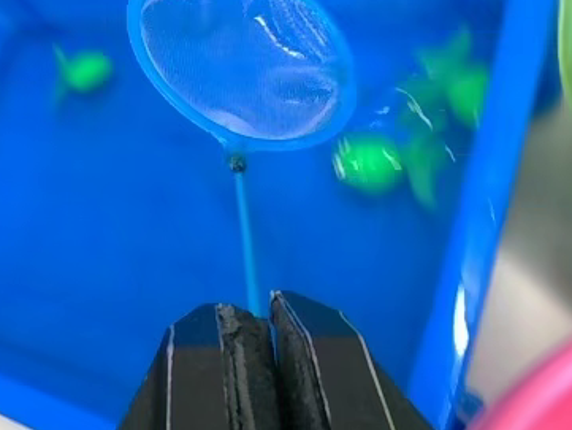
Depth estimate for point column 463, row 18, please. 225 millimeters
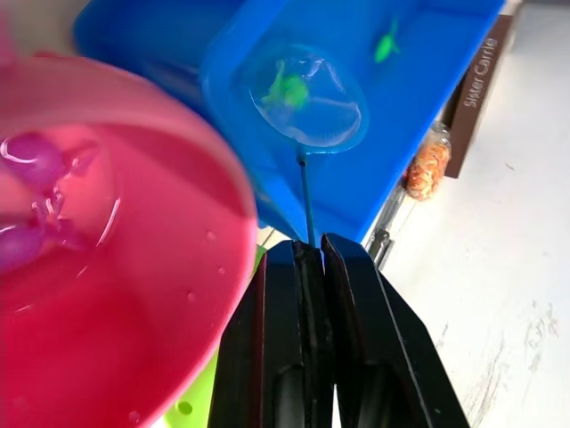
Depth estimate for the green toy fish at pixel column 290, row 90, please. 189 millimeters
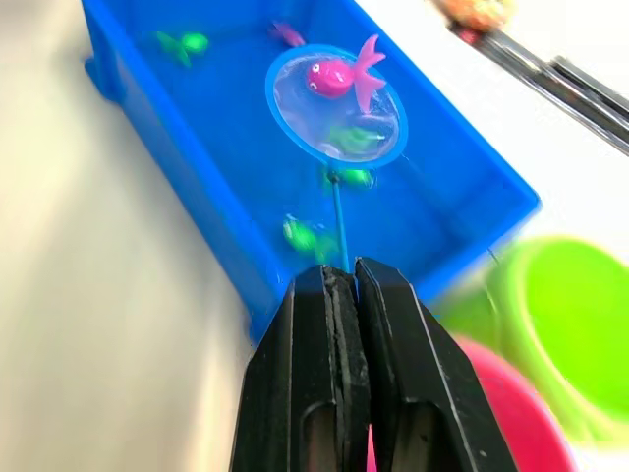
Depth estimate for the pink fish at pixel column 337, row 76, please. 197 millimeters
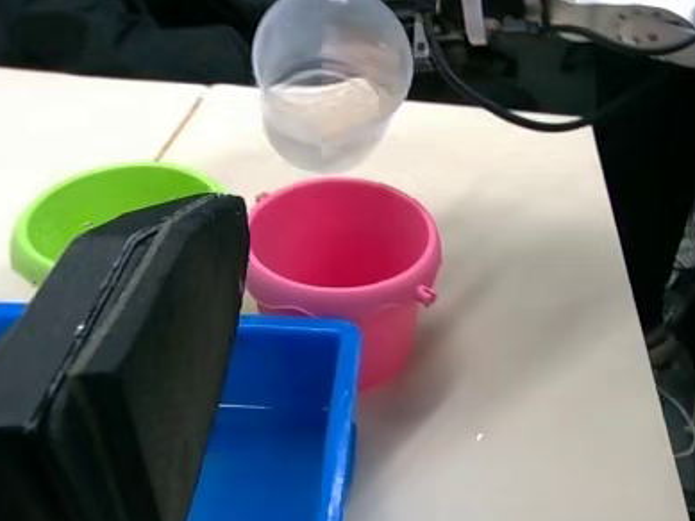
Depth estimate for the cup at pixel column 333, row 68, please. 413 millimeters
